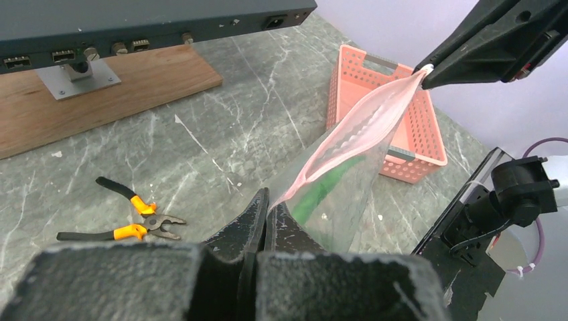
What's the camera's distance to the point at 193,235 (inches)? 15.3
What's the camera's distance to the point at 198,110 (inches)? 20.7
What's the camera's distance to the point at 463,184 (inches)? 23.8
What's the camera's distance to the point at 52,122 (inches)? 16.4
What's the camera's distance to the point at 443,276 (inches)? 17.8
